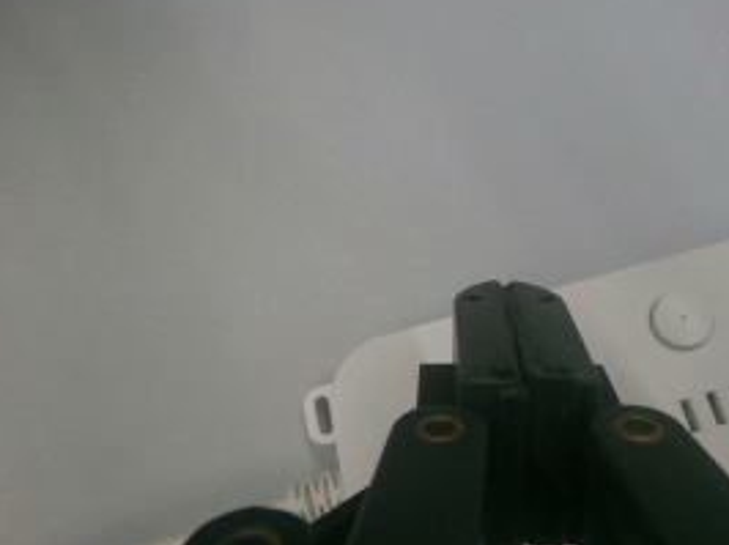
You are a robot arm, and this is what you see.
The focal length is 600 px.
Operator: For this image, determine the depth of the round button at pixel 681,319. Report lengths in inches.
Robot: It's roughly 5.6 in from the lens.
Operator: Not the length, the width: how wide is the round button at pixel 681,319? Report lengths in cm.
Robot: 1.4 cm or so.
